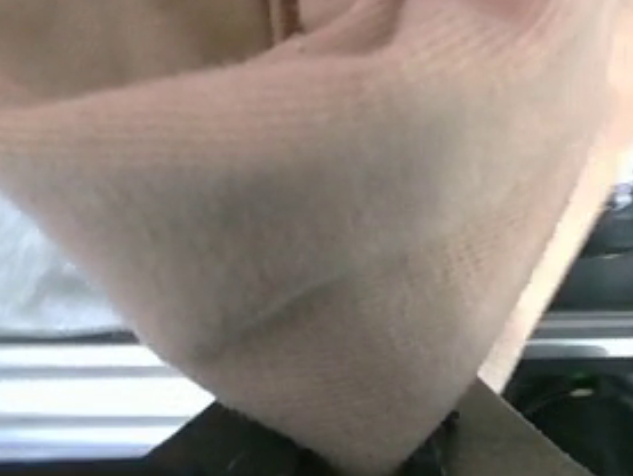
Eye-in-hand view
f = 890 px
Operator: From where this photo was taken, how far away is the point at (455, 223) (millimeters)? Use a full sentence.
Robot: The distance between the lens and the point at (455, 223) is 78 millimeters.
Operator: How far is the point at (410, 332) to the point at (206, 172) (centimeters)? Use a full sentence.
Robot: As the crow flies, the point at (410, 332) to the point at (206, 172) is 2.5 centimeters.
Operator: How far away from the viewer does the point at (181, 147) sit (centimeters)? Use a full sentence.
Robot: From the lens, the point at (181, 147) is about 6.9 centimeters away.
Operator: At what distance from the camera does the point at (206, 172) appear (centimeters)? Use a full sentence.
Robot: The z-distance from the camera to the point at (206, 172) is 6.9 centimeters.
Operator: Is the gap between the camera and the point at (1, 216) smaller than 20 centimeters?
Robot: No
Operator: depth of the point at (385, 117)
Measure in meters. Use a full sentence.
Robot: In camera coordinates, the point at (385, 117) has a depth of 0.069 meters.
